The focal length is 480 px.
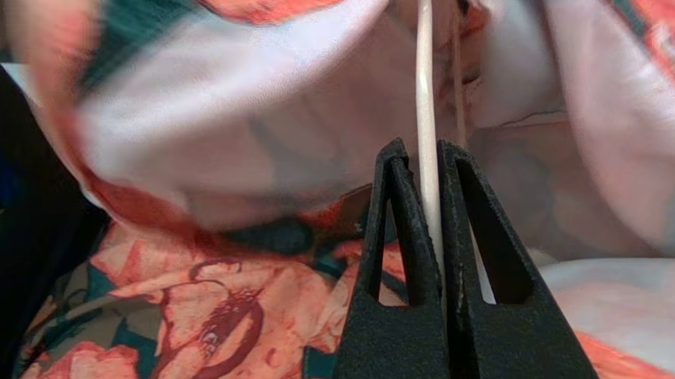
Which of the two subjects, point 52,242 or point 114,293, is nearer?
point 114,293

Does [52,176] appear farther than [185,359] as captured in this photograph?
Yes

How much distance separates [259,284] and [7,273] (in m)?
0.235

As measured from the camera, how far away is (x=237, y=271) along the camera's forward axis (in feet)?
0.879

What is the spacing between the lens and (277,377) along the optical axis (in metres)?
0.213

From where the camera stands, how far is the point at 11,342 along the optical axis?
1.255 ft

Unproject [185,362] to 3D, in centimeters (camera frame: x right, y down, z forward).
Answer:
(-7.4, 8.6, 24.9)

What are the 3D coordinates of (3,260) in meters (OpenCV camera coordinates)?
(-0.240, 0.051, 0.376)

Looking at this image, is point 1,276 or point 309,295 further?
point 1,276

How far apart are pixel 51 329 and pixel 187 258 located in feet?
0.311

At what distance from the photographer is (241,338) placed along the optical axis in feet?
0.788

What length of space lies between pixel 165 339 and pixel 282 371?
0.084 m

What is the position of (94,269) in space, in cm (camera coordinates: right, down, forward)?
(-15.3, 5.1, 32.4)

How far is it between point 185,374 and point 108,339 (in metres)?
0.069

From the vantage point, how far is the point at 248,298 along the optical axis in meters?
0.255

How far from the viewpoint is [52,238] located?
417 mm

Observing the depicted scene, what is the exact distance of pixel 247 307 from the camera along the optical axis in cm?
25.2

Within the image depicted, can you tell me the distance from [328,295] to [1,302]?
0.280 m

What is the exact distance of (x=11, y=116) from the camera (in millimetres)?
372

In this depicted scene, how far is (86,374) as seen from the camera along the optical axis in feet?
0.921

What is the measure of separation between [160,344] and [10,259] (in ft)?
0.626
